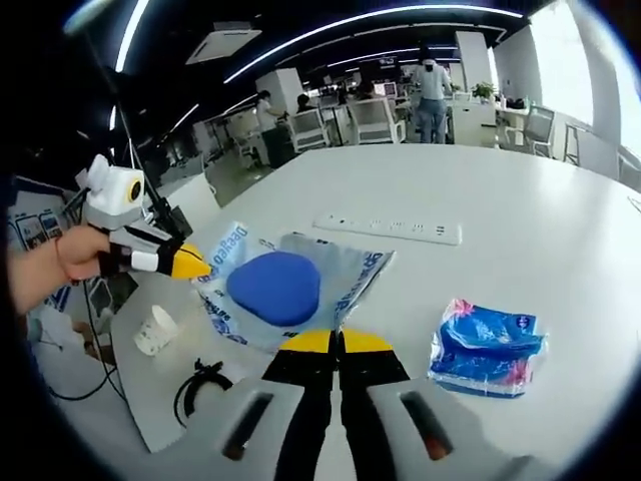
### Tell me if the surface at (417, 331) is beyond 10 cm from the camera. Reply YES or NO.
YES

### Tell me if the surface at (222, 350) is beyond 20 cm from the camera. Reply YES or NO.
YES

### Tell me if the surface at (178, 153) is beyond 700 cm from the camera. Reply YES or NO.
NO

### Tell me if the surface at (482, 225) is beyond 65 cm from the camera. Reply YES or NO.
NO

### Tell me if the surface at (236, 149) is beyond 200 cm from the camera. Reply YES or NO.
YES

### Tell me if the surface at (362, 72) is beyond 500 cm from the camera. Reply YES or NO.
NO

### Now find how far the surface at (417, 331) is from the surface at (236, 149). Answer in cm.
549.5 cm

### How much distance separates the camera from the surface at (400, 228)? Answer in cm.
37.2 cm

